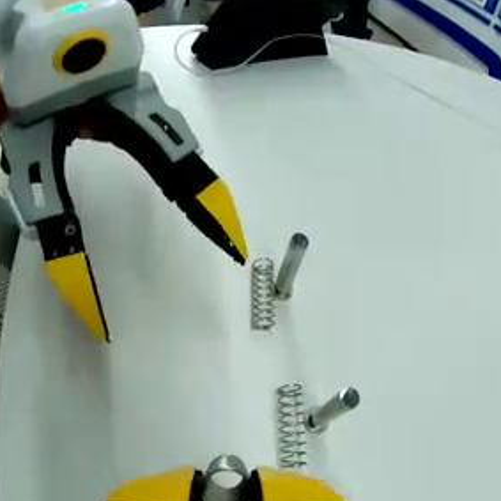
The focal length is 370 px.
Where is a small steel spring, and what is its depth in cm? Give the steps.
Location: (262, 303)
Endpoints: (263, 257), (263, 330)
Apparent size = 330 - 257 = 73 px
Physical size ≈ 5.4 cm
Depth = focal length × physical size / apparent size = 370 × 5.4 / 73 = 27.4 cm
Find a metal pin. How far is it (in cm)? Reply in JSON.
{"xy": [298, 245], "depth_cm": 22.0}
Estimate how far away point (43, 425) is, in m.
0.206
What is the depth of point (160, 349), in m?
0.240
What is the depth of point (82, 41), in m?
0.127
